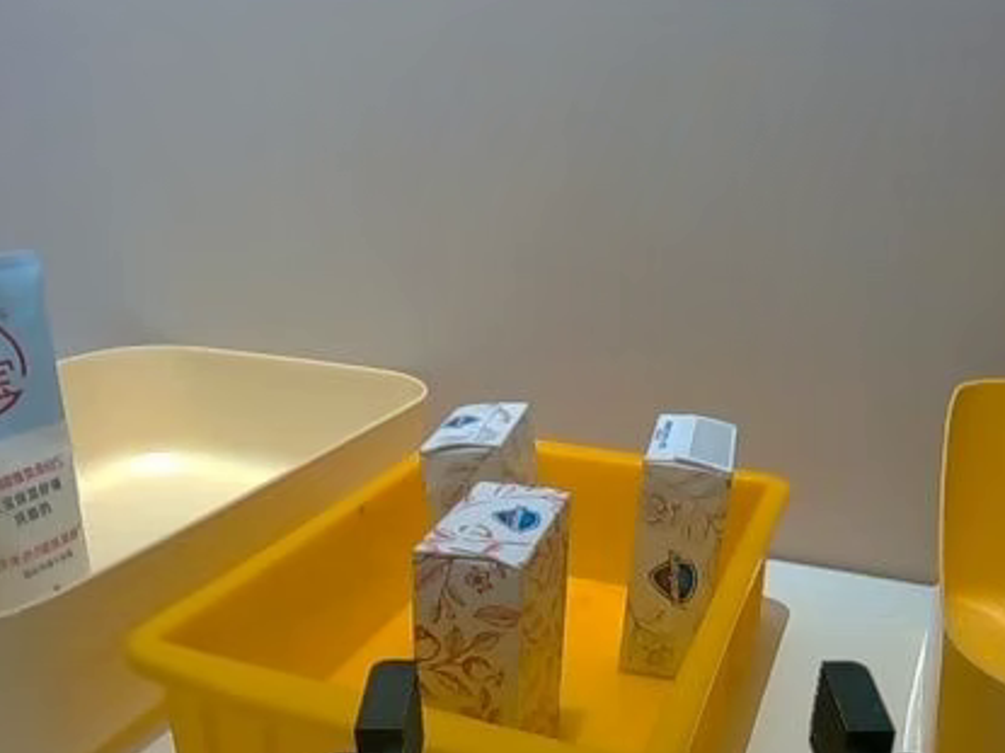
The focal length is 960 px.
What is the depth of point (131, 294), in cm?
63.7
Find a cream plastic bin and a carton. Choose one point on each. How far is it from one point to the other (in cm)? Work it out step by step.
Cream plastic bin: at (209, 451), depth ~ 63.5 cm
Carton: at (688, 463), depth ~ 37.1 cm
Gap across the image ~ 28.5 cm
Depth gap = 63.5 - 37.1 = 26.4 cm
Distance = sqrt(gap across the image**2 + depth gap**2) = sqrt(28.5**2 + 26.4**2) = 38.8 cm
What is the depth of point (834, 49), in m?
0.435
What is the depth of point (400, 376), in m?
0.567
